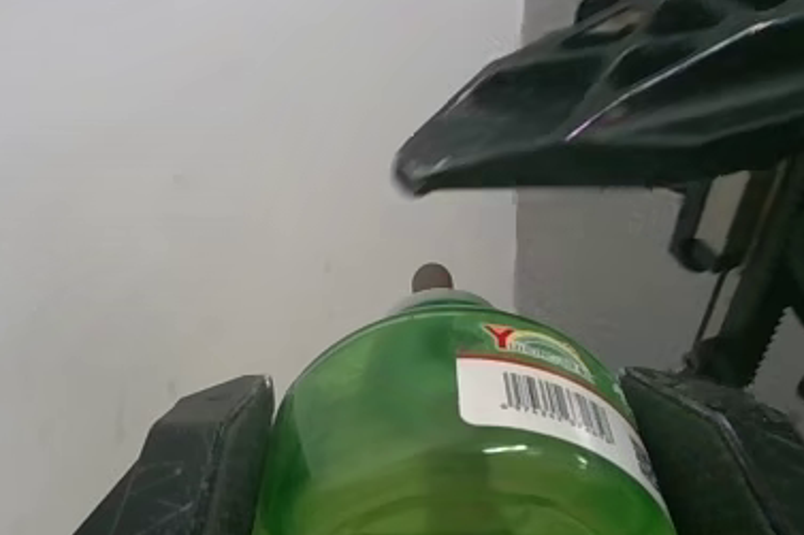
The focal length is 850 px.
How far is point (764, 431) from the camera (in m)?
0.078
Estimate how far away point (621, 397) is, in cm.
9.2
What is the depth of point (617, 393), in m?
0.092
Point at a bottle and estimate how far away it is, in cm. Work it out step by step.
Location: (465, 525)
Opposite edges: (256, 517), (670, 517)
Size in the image = 670 - 256 = 414 px
Actual size ≈ 3.9 cm
Distance = focal length * actual size / size in the image = 850 * 3.9 / 414 = 8.0 cm
